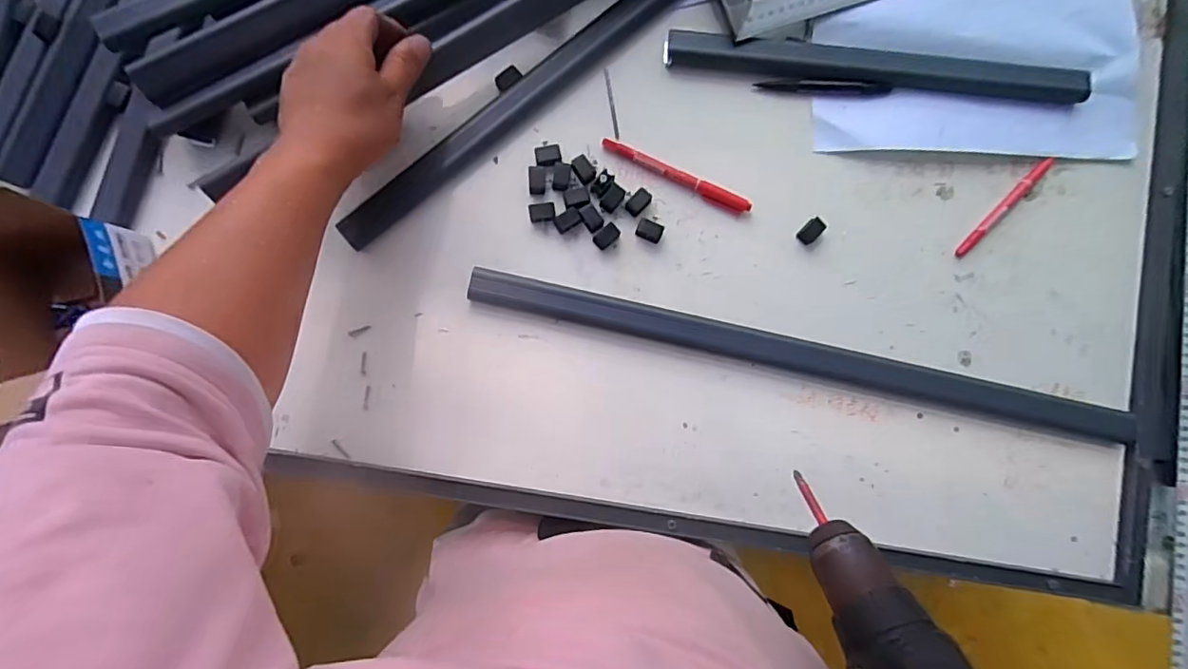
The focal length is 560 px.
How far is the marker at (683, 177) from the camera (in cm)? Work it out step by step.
Edge pixels: (601, 140), (750, 211)
Physical size parallel to the image plane ≈ 14.4 cm
Size in pixels = √((750 - 601)² + (211 - 140)²) = 165 px
Distance = focal length · physical size / size in pixels = 560 · 14.4 / 165 = 48.9 cm
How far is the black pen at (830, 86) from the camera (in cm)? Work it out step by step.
Edge pixels: (752, 84), (892, 90)
Physical size parallel to the image plane ≈ 12.6 cm
Size in pixels = √((892 - 752)² + (90 - 84)²) = 140 px
Distance = focal length · physical size / size in pixels = 560 · 12.6 / 140 = 50.4 cm
